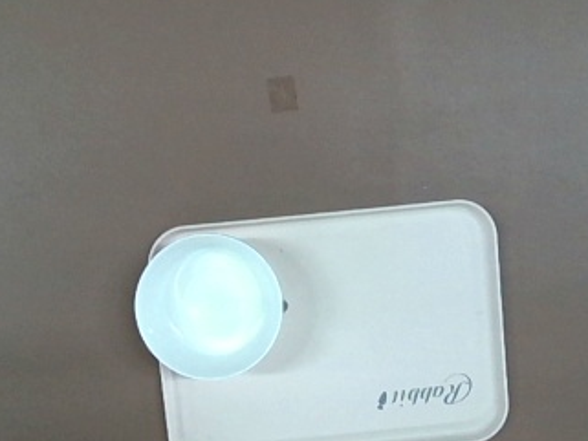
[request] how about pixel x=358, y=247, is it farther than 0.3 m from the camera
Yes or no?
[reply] yes
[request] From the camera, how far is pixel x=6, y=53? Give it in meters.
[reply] 0.617 m
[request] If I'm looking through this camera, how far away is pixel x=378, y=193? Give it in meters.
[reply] 0.627 m
